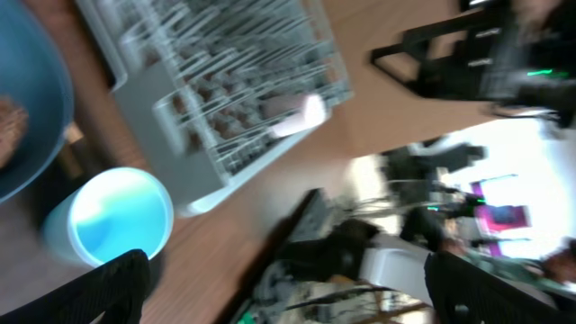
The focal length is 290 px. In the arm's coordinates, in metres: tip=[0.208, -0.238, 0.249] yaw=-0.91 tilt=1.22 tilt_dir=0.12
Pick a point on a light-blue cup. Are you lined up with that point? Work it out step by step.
Light-blue cup: pixel (112, 219)
Spot straight below the gripper: (20, 288)
Offset right in the picture ≈ 0.045 m
Offset up in the picture ≈ 0.064 m
Picture right, in the arm's axes = (cos(yaw), sin(yaw)) = (cos(-0.91), sin(-0.91)) = (0.614, -0.790)
Picture up, in the arm's axes = (-sin(yaw), cos(yaw)) = (0.790, 0.614)
Move = offset right * picture right + offset up * picture up = 0.045 * (0.614, -0.790) + 0.064 * (0.790, 0.614) = (0.078, 0.004) m
New position = tip + move = (0.208, -0.238) + (0.078, 0.004) = (0.286, -0.234) m
Length of the move = sqrt(0.078^2 + 0.004^2) = 0.078 m
Lined up (within 0.02 m)? 0.078 >= 0.02, so no
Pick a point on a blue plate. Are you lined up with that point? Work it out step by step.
Blue plate: pixel (34, 79)
Spot straight below the gripper: (20, 288)
Offset right in the picture ≈ -0.055 m, after correcting for the viewing angle (in raw pixels, the point is right of the landing spot)
Offset up in the picture ≈ 0.156 m
Picture right, in the arm's axes = (cos(yaw), sin(yaw)) = (cos(-0.91), sin(-0.91)) = (0.614, -0.790)
Picture up, in the arm's axes = (-sin(yaw), cos(yaw)) = (0.790, 0.614)
Move = offset right * picture right + offset up * picture up = -0.055 * (0.614, -0.790) + 0.156 * (0.790, 0.614) = (0.089, 0.139) m
New position = tip + move = (0.208, -0.238) + (0.089, 0.139) = (0.297, -0.099) m
Length of the move = sqrt(0.089^2 + 0.139^2) = 0.165 m
Lined up (within 0.02 m)? 0.165 >= 0.02, so no
